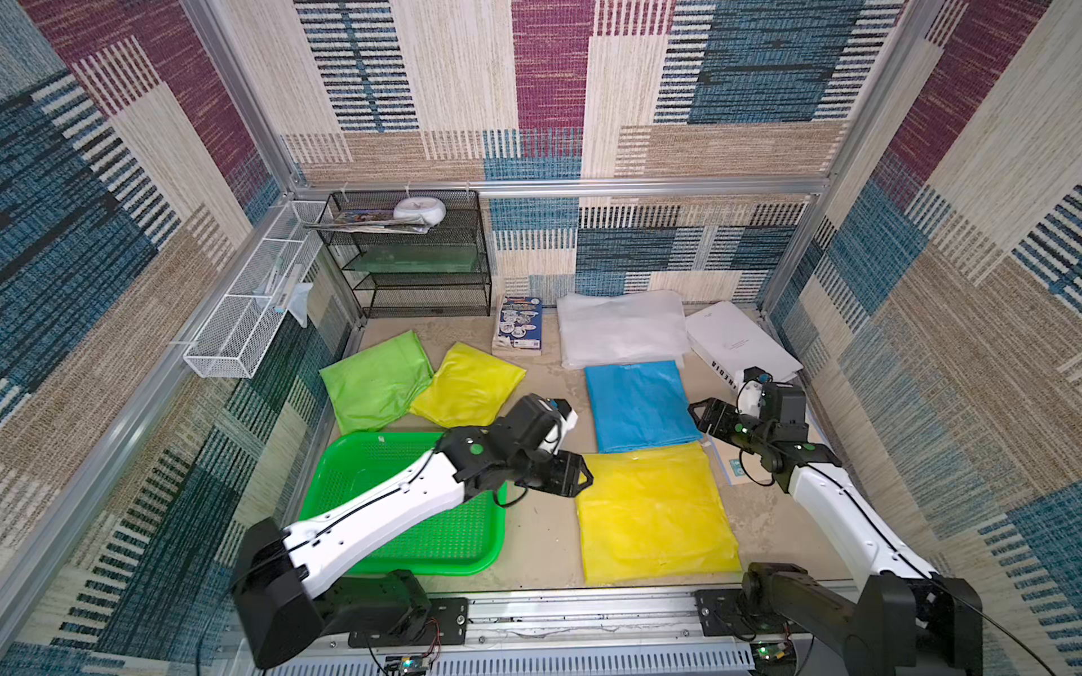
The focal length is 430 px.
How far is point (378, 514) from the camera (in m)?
0.46
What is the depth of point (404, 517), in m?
0.46
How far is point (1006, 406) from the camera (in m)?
0.62
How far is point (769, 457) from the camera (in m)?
0.63
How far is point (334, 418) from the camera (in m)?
1.00
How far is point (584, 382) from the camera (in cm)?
106.8
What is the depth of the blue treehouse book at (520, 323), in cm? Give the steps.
Edges: (497, 323), (542, 323)
True size ~ 12.3 cm
Size in the image = 542 - 497 = 45 px
Distance from the camera = focal length * true size / size in the image = 430 * 12.3 / 45 = 117.5 cm
